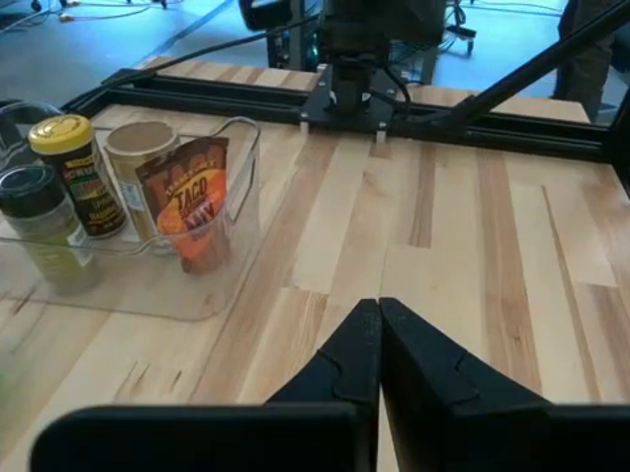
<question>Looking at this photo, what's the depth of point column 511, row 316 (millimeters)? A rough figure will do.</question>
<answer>358</answer>
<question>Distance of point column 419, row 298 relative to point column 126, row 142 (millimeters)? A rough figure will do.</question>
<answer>282</answer>
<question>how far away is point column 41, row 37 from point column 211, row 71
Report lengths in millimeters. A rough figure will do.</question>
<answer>3351</answer>
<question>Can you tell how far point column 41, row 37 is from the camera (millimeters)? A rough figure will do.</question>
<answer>3286</answer>
